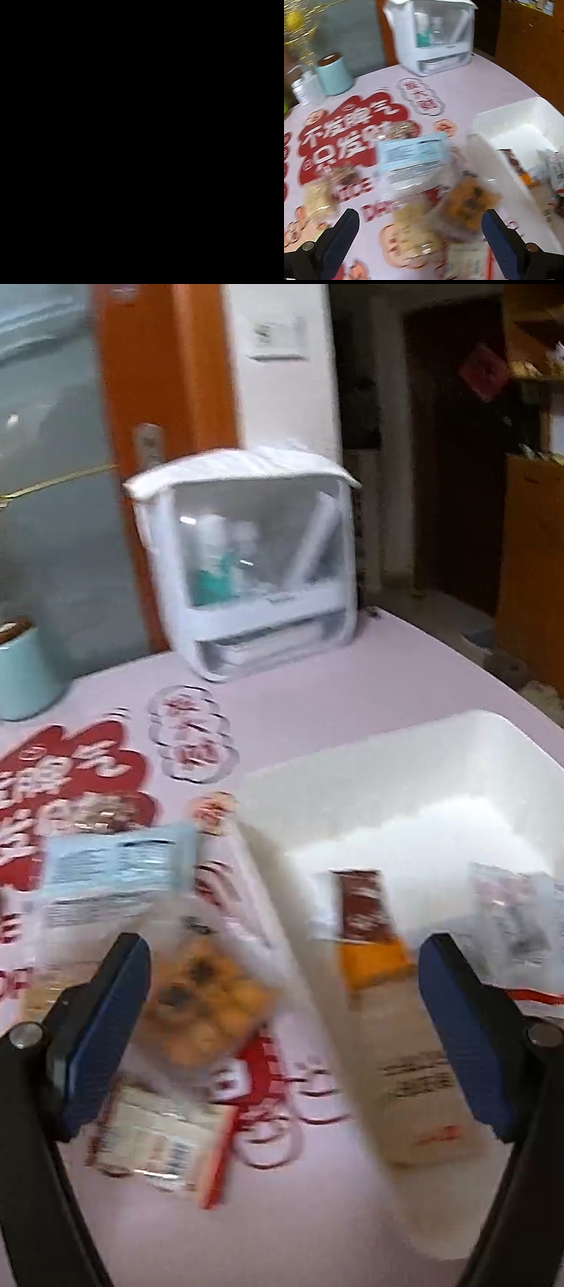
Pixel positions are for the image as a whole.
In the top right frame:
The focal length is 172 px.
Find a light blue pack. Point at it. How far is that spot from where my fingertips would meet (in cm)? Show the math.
Where the fingertips would meet: at (417, 210), depth ≈ 13.1 cm
Light blue pack: at (412, 154), depth ≈ 32.4 cm
Ahead = object depth - fingertip depth = 32.4 - 13.1 = 19.3 cm
Right of the fingertips ≈ -1.0 cm
Down from the fingertips ≈ -5.5 cm
Straight-line distance = sqrt(ahead^2 + right^2 + down^2) = sqrt(19.3^2 + (-1.0)^2 + (-5.5)^2) = 20.1 cm
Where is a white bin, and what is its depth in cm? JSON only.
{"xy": [517, 118], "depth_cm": 35.3}
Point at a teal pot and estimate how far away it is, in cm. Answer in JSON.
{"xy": [334, 74], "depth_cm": 46.1}
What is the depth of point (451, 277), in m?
0.228
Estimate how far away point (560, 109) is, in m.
1.281
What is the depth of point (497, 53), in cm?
170.6
